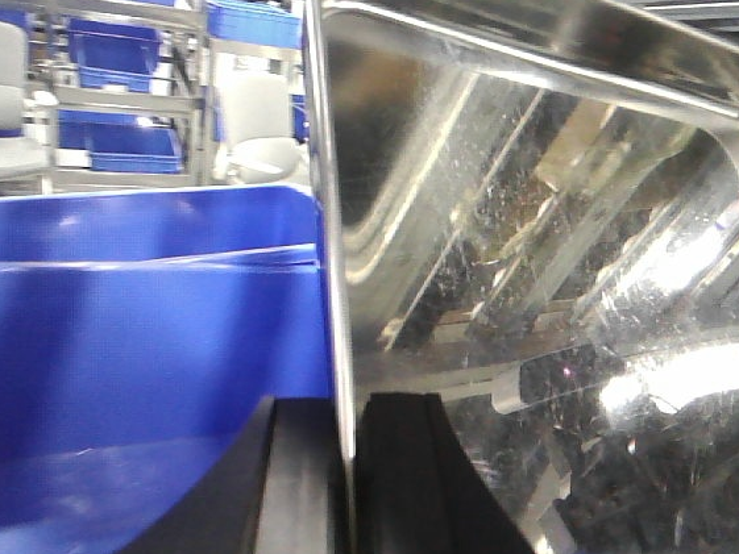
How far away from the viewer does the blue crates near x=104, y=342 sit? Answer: 51.5 centimetres.
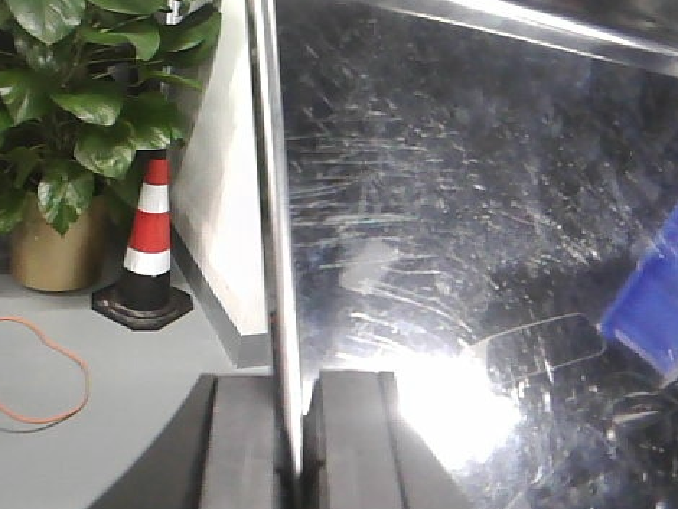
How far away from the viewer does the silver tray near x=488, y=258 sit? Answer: 22.4 centimetres.
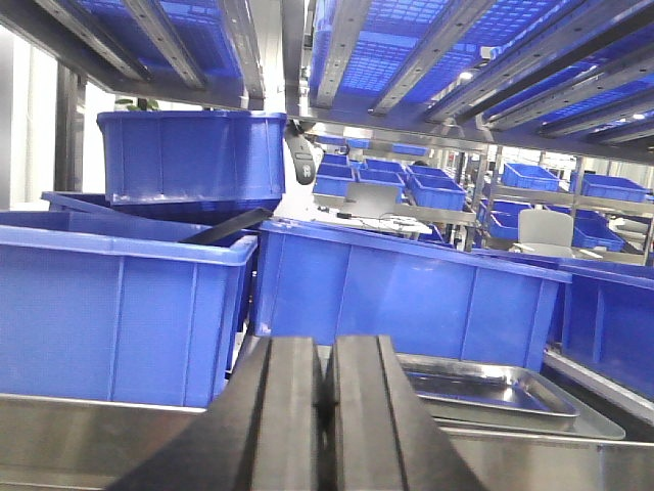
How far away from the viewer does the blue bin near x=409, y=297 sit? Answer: 75.7 centimetres.
